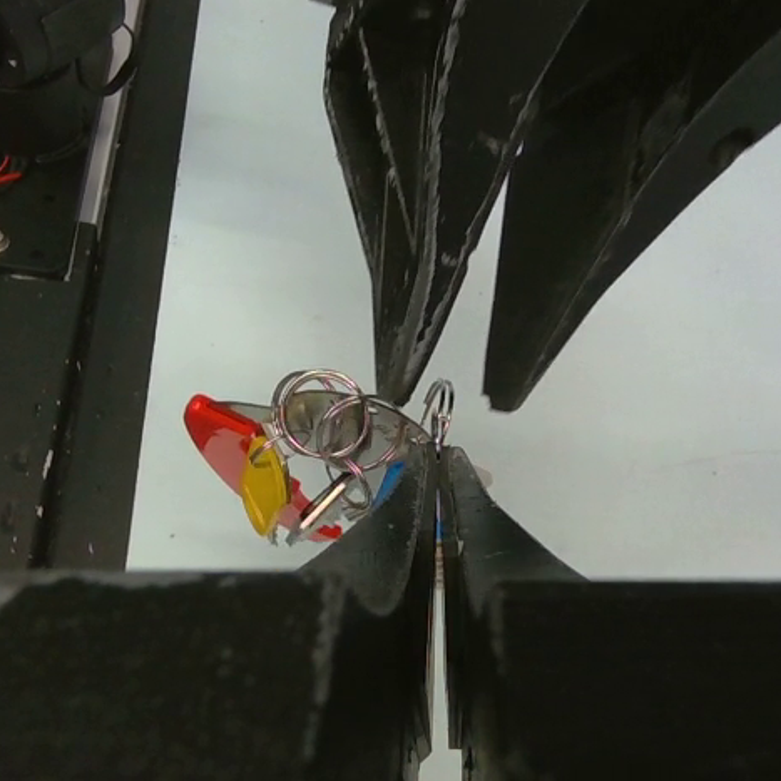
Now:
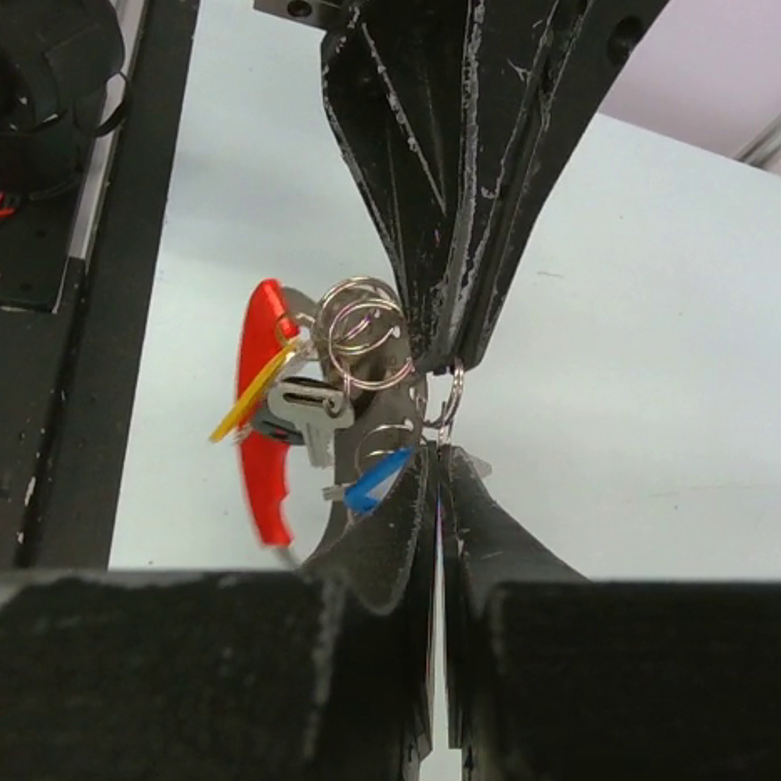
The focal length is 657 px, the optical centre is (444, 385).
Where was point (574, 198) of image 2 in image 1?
hidden
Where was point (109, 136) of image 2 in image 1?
[117, 95]
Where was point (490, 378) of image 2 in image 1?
hidden
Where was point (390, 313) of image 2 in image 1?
moved
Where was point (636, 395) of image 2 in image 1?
[671, 357]
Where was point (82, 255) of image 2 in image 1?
[93, 219]
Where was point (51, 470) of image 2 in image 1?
[68, 442]
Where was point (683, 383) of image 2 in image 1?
[720, 345]
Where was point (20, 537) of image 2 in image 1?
[40, 511]
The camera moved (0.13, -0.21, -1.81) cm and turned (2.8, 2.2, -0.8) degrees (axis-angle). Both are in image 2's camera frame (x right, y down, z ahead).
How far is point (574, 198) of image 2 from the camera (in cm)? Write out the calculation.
In image 1: hidden, so can't triangulate
Estimated depth ≈ 64.0 cm
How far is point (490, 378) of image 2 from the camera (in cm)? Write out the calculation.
In image 1: hidden, so can't triangulate
Estimated depth ≈ 50.0 cm
